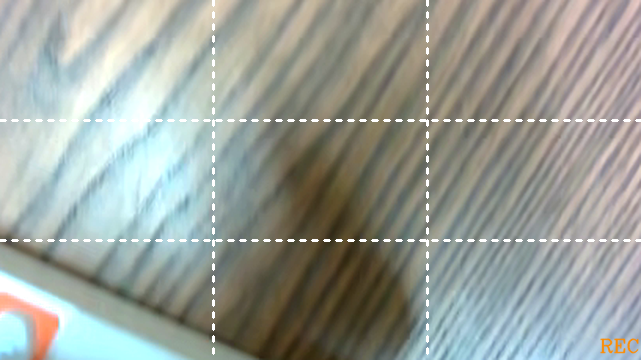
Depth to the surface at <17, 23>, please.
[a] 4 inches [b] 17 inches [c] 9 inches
[a] 4 inches
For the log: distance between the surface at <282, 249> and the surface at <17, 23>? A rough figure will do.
3 inches
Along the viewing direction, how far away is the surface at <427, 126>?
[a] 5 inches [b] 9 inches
[a] 5 inches
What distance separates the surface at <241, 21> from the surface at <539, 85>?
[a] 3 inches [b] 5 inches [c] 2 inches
[a] 3 inches
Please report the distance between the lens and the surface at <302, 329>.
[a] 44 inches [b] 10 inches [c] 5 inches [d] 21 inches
[c] 5 inches
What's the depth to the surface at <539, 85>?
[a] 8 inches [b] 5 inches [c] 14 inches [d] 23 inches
[b] 5 inches
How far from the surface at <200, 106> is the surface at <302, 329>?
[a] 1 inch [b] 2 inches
[b] 2 inches
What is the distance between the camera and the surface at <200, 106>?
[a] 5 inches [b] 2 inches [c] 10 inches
[a] 5 inches
